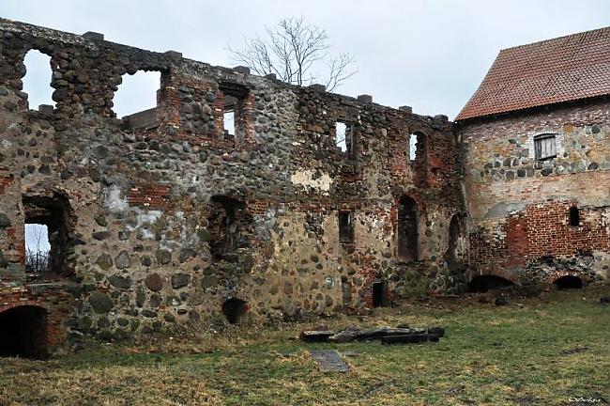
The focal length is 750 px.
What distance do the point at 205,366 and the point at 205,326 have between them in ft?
12.8

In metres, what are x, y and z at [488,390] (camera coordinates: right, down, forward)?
(2.27, 2.32, 9.28)

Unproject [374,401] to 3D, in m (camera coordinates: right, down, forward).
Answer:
(0.82, 2.32, 8.74)

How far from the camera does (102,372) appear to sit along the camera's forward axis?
1065 cm

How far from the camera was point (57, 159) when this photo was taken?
1329 centimetres

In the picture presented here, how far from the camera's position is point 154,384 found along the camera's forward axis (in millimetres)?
9602

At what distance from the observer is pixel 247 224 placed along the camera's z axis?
16391mm

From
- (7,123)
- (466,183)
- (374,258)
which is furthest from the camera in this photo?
(466,183)

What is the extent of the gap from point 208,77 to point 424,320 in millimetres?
7158

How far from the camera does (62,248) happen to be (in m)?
13.6

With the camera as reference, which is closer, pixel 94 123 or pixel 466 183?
pixel 94 123

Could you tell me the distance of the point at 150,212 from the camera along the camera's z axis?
1448 cm

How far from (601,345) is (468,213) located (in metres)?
10.3

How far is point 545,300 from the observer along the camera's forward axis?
65.5 ft

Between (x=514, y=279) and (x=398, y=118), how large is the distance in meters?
5.88

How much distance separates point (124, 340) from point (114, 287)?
989mm

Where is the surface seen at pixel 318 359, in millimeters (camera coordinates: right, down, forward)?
(209, 2402, 11508)

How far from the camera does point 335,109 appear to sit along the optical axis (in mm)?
18797

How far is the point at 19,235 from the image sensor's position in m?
12.6

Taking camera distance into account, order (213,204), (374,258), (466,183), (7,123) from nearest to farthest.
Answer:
(7,123) < (213,204) < (374,258) < (466,183)

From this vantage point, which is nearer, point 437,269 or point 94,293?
point 94,293

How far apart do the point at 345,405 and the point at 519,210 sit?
14.6 m
